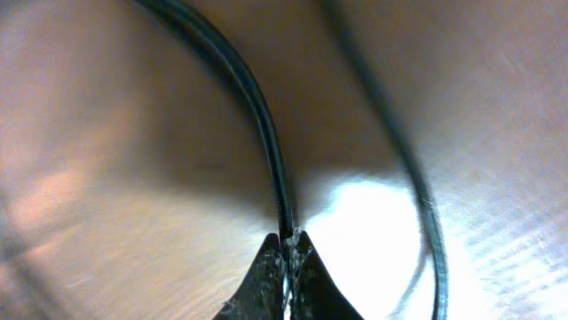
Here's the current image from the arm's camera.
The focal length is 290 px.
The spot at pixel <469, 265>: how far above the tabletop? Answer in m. 0.000 metres
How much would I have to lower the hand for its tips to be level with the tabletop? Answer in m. 0.023 metres
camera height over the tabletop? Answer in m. 0.100 metres
